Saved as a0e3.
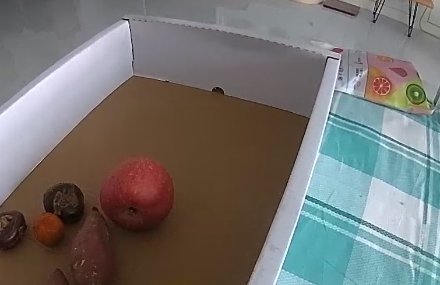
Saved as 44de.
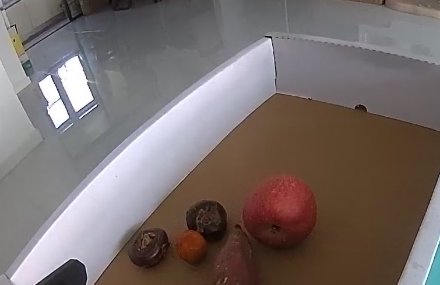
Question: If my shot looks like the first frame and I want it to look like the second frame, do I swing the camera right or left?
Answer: Left.

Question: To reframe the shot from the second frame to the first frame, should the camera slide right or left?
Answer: Right.

